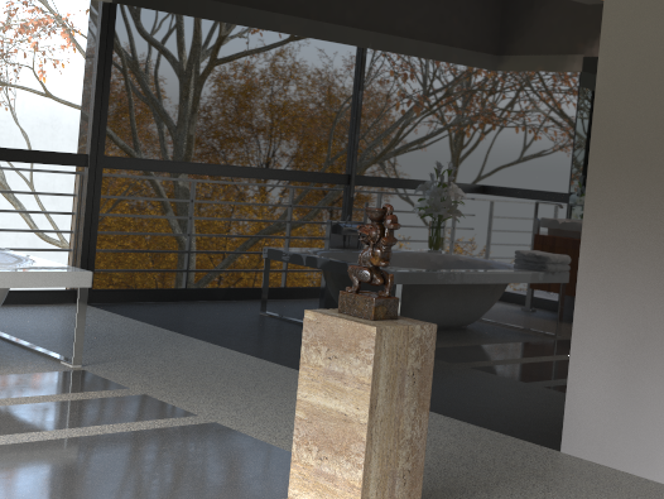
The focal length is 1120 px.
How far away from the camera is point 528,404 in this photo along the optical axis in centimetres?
529

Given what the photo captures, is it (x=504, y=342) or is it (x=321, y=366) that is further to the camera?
(x=504, y=342)

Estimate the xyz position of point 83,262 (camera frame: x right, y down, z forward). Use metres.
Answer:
(-1.78, 0.10, 7.95)

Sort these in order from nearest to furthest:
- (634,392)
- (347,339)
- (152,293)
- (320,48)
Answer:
(347,339)
(634,392)
(320,48)
(152,293)

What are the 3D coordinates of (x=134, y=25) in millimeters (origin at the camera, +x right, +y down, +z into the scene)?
(-1366, -1548, 7600)

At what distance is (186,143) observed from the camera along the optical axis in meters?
7.16

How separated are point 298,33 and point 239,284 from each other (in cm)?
154

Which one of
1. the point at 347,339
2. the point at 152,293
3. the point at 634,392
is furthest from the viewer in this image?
the point at 152,293

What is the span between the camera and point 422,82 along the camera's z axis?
5.75m

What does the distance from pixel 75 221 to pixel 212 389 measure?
6.73 m

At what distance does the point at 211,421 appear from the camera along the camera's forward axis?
4.99 m

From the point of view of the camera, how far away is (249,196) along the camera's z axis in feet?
22.0

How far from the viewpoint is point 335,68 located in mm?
6193

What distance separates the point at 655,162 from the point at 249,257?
2644mm

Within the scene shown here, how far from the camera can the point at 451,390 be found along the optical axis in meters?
5.61

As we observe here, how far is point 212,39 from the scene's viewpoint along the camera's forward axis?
697 cm

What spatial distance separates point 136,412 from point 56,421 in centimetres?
43

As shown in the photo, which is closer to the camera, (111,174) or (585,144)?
(585,144)

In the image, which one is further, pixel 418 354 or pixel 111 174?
pixel 111 174

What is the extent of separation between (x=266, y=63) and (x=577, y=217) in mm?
2297

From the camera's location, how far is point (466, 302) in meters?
5.55

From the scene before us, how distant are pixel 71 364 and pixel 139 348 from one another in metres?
0.78

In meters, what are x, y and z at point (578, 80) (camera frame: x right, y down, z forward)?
(1.09, -0.76, 5.10)
